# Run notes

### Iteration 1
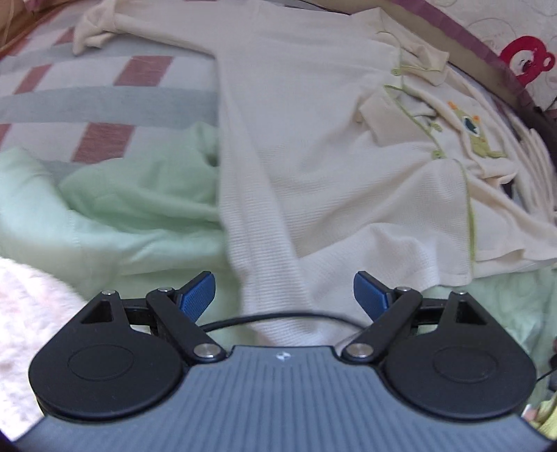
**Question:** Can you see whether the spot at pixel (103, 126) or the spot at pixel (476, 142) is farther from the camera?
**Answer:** The spot at pixel (476, 142)


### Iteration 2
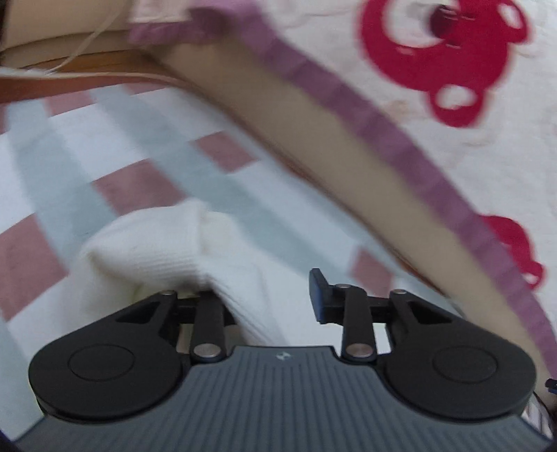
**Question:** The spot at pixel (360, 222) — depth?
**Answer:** 0.361 m

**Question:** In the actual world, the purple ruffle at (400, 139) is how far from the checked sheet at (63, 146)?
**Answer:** 0.392 m

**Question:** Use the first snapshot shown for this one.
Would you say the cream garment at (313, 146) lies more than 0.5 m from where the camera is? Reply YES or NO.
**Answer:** NO

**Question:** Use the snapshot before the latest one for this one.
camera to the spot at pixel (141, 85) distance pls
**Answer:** 0.258 m


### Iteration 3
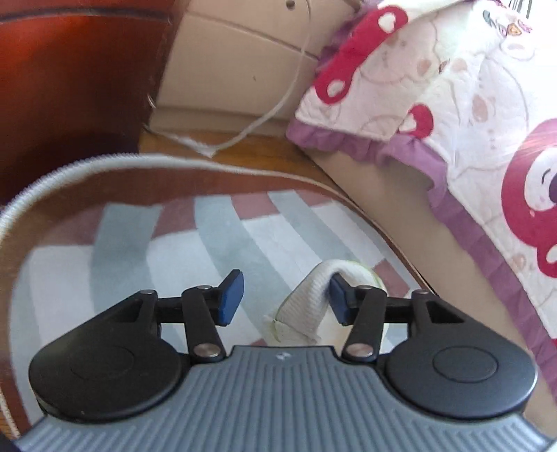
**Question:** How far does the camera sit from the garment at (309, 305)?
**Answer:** 0.132 m

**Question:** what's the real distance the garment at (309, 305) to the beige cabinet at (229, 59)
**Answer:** 0.375 m

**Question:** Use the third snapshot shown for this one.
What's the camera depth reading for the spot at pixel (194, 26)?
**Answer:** 0.278 m

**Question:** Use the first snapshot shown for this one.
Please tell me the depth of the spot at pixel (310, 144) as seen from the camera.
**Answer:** 0.259 m

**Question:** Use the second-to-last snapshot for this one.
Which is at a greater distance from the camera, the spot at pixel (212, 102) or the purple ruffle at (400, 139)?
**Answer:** The spot at pixel (212, 102)

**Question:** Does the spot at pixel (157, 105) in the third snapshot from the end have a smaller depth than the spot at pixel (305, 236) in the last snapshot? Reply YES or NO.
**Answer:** YES

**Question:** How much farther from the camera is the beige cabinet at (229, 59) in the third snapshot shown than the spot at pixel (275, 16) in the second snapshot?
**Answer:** 0.093 m

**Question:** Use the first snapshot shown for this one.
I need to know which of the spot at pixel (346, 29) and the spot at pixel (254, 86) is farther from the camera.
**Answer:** The spot at pixel (346, 29)

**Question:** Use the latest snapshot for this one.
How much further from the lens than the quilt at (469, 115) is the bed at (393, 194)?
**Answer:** 0.151 m

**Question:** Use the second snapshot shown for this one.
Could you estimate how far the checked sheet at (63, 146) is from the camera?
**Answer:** 0.194 m

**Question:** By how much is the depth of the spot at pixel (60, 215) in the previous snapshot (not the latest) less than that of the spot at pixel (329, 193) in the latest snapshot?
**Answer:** 0.317 m

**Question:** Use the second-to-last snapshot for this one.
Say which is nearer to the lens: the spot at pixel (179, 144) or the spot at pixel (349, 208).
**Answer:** The spot at pixel (179, 144)

